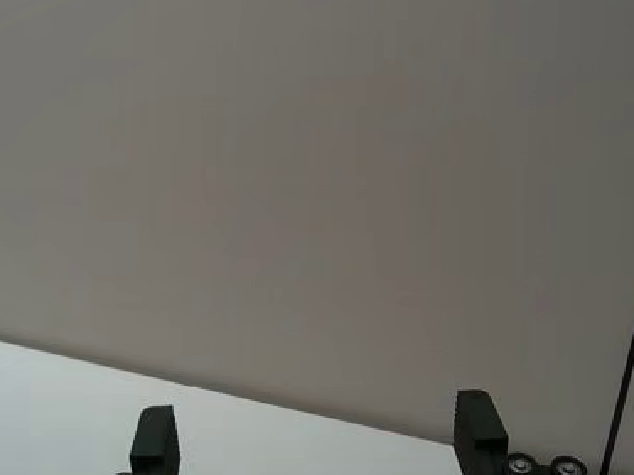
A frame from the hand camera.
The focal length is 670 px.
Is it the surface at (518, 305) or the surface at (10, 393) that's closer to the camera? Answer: the surface at (518, 305)
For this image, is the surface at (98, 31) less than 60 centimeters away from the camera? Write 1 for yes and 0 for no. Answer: 1
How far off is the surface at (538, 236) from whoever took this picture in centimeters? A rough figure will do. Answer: 39 centimeters
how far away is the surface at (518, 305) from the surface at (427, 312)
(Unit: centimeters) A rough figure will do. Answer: 6 centimeters
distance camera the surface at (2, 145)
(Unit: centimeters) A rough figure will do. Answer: 48 centimeters
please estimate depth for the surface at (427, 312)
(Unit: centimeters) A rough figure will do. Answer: 43 centimeters
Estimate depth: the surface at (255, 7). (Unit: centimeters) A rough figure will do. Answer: 39 centimeters
